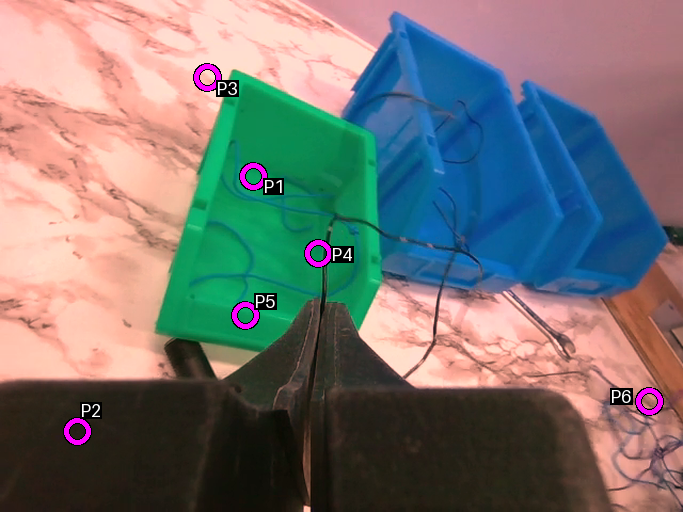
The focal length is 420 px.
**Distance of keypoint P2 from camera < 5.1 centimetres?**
yes

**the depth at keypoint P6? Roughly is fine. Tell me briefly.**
Estimated at 51 centimetres.

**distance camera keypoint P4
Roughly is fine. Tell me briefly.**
Close to 35 centimetres.

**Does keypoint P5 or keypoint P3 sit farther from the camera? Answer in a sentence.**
I think keypoint P3.

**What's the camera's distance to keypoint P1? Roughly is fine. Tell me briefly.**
Somewhere near 35 centimetres.

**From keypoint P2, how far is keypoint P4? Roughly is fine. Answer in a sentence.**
I'd say 32 centimetres.

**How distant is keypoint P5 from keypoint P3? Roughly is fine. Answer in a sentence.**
I get 26 centimetres.

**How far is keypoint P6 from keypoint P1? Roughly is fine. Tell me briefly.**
About 53 centimetres, straight-line.

